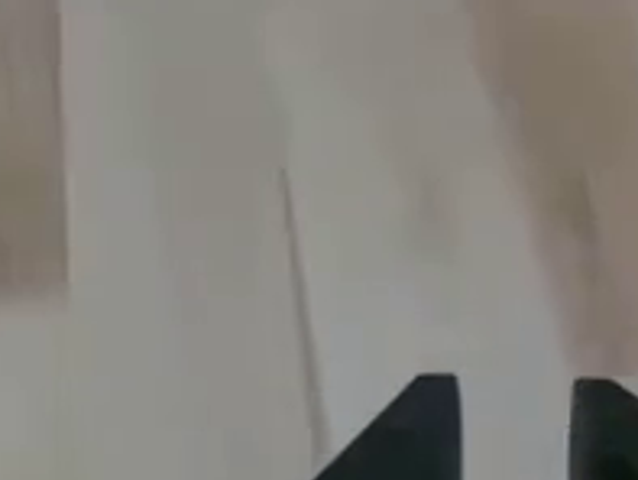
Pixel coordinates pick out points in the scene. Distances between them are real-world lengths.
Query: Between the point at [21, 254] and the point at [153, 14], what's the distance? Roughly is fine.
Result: 0.06 metres
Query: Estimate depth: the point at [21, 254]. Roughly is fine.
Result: 0.20 metres
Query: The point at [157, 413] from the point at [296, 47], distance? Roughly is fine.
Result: 0.08 metres
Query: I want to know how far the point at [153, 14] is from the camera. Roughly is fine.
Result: 0.22 metres
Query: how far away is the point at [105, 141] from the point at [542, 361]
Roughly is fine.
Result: 0.10 metres
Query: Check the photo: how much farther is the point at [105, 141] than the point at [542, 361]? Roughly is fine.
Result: 0.03 metres
